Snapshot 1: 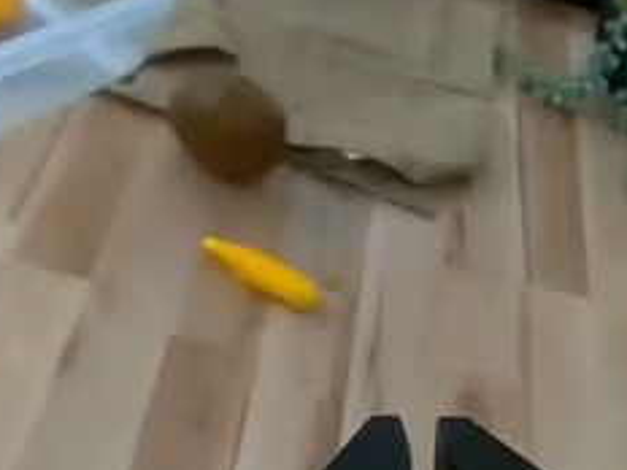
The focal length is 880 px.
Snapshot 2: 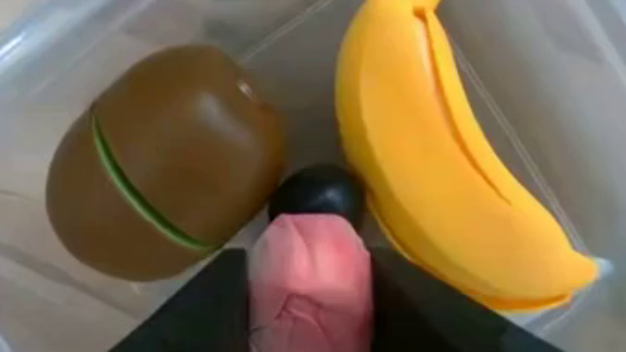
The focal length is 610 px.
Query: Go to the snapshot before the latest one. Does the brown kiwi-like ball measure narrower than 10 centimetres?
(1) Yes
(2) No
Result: 1
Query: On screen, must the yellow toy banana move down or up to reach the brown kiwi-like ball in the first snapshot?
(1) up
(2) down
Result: 1
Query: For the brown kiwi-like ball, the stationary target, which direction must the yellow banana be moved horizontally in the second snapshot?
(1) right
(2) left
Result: 2
